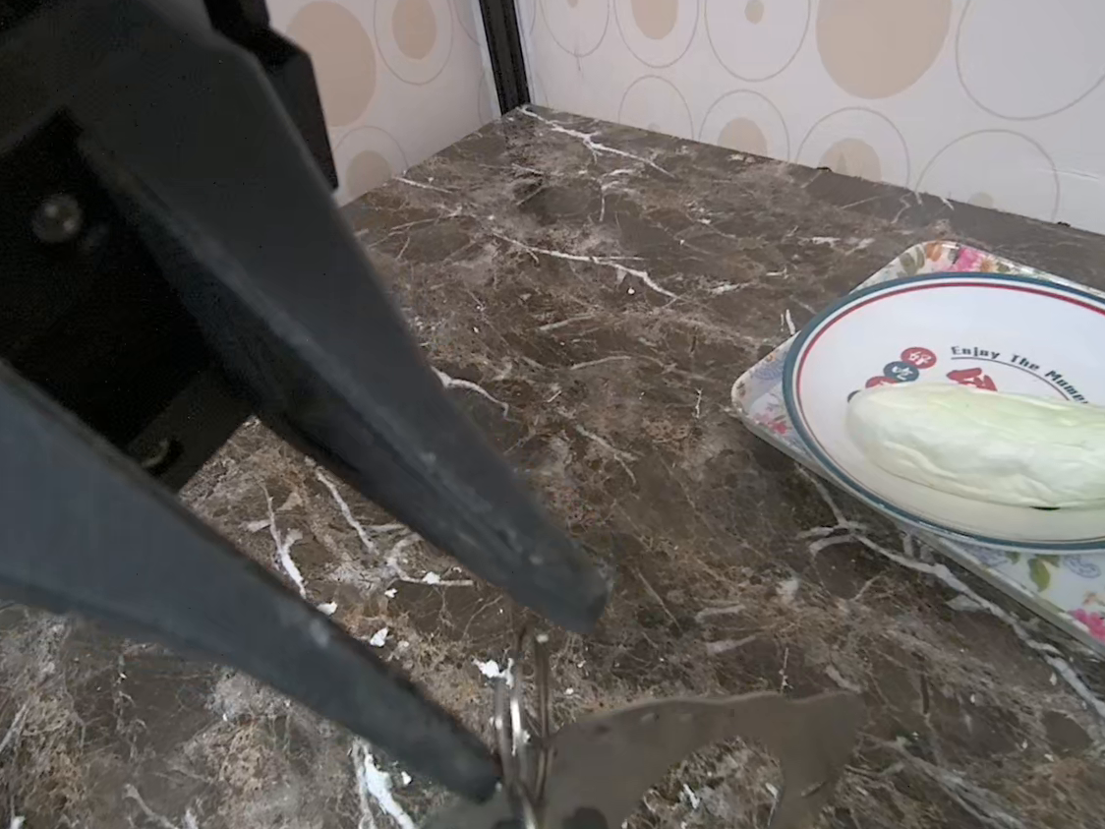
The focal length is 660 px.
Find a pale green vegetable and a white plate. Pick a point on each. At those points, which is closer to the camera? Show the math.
Pale green vegetable: pixel (1012, 449), depth ≈ 28.6 cm
White plate: pixel (1017, 334), depth ≈ 38.0 cm
Compare the depths: 28.6 < 38.0
Answer: pale green vegetable
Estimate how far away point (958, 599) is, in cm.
29.9
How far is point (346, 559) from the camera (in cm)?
37.6
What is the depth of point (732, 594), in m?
0.319
